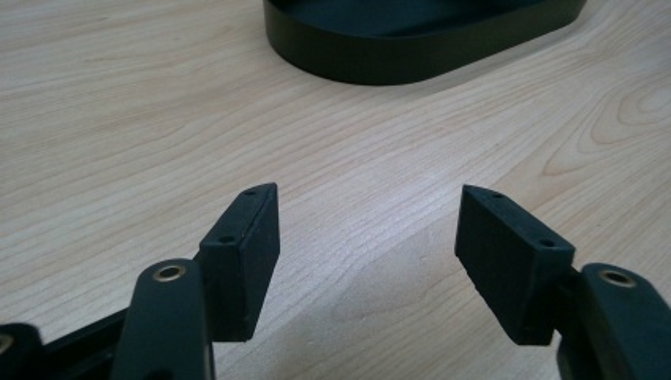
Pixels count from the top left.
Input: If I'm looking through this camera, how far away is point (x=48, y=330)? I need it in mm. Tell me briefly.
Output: In camera coordinates, point (x=48, y=330) has a depth of 117 mm.
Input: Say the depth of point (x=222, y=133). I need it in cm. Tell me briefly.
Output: Measured from the camera, point (x=222, y=133) is 18.3 cm away.
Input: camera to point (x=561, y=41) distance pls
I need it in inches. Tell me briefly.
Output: From where the picture was taken, point (x=561, y=41) is about 10.2 in away.
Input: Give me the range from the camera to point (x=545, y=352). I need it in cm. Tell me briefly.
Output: Seen from the camera, point (x=545, y=352) lies at a depth of 11.7 cm.
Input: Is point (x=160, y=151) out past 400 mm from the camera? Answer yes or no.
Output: no
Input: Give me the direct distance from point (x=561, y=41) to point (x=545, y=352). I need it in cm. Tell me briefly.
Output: In the real scene, point (x=561, y=41) and point (x=545, y=352) are separated by 24.1 cm, point to point.
